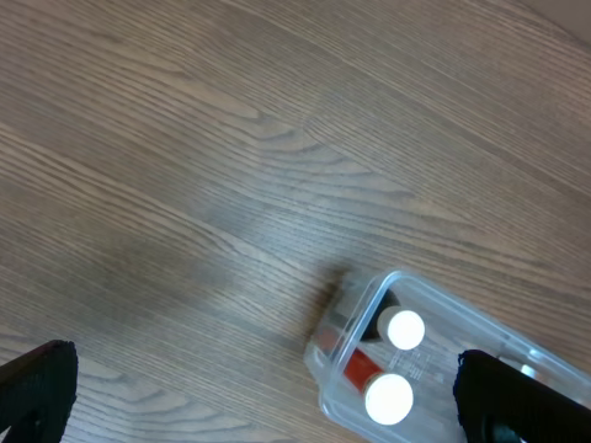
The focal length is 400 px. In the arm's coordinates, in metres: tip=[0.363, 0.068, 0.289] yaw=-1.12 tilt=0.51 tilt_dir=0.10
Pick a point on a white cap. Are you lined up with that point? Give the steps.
White cap: at (388, 393)
Where the gripper would land: (206, 263)
Gap right in the picture ≈ 0.118 m
Gap up in the picture ≈ -0.079 m
Picture right, in the arm's axes = (cos(yaw), sin(yaw)) = (cos(-1.12), sin(-1.12)) = (0.436, -0.900)
Picture up, in the arm's axes = (-sin(yaw), cos(yaw)) = (0.900, 0.436)
Move = gap right · picture right + gap up · picture up = 0.118 · (0.436, -0.900) + (-0.079) · (0.900, 0.436) = (-0.020, -0.141) m
Target = tip + move = (0.363, 0.068) + (-0.020, -0.141) = (0.343, -0.073) m
Distance to move = √((-0.020)² + (-0.141)²) = 0.142 m
Lined up (within 0.02 m)? 0.142 ≥ 0.02, so no
